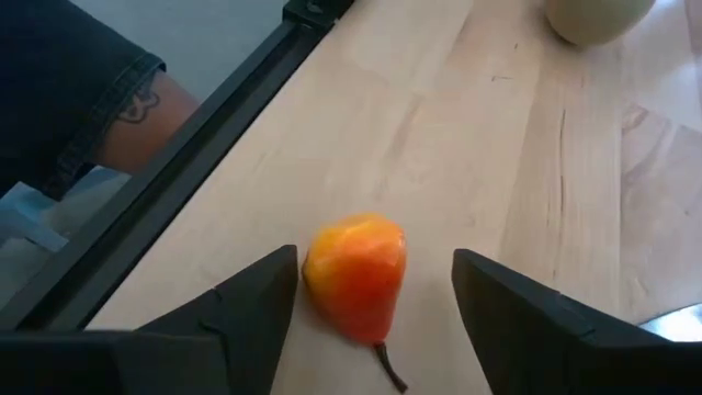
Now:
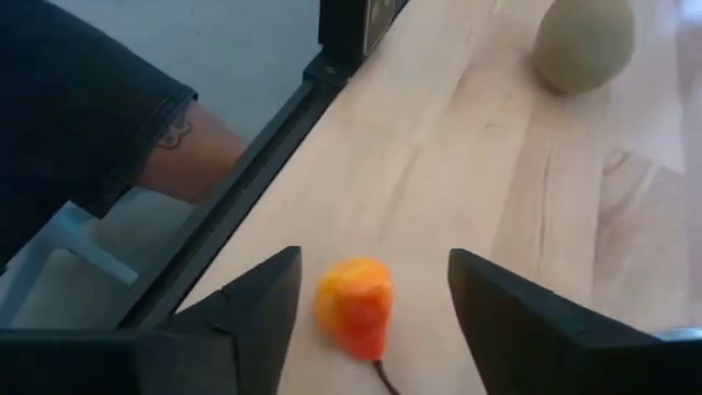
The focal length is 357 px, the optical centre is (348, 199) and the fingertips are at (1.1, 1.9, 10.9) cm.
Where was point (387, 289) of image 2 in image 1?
[399, 248]
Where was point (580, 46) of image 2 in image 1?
out of view
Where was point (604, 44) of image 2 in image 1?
out of view
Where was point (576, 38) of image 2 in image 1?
out of view
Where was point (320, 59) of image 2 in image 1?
out of view
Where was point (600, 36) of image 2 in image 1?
out of view
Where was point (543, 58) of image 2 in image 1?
[554, 7]
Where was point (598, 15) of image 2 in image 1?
out of view
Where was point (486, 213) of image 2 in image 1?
[499, 171]
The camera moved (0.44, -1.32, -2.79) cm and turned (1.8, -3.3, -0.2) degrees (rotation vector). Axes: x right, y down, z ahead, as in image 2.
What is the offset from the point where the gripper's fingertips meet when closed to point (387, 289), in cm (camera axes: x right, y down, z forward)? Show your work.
In image 1: (399, 248)
Lens distortion: small
Corrected for the turn = (399, 248) rotated by (-1.8, 3.3, 0.2) degrees = (420, 260)
Disparity in x = 420 − 387 = 33 px
Pixels from centre = 420 − 348 = 72 px
Depth = (focal length × move right − pixels from centre × move ahead) / disparity = (357 × 0.44 − 72 × (-2.79)) / 33 = (157.08 − (-200.88)) / 33 = 357.96 / 33 = 10.8 cm
Right of the camera = (x − centre x) × depth / focal length = (387 − 348) × 10.8 / 357 = 1.2 cm
Down from the camera = (y − centre y) × depth / focal length = (289 − 199) × 10.8 / 357 = 2.7 cm
Offset = (right, down, depth) − fingertips = (1.2, 2.7, 10.8) − (1.1, 1.9, 10.9) = (0.1, 0.8, -0.1) cm
Between the fingers? yes
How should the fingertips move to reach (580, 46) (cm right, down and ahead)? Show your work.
In image 1: out of view, so can't triangulate
Depth ≈ 19.4 cm
Right of the camera ≈ 12.8 cm
Down from the camera ≈ -8.4 cm
Offset = (right, down, depth) − fingertips = (12.8, -8.4, 19.4) − (1.1, 1.9, 10.9) = (11.7, -10.3, 8.5) cm
Between the fingers? no
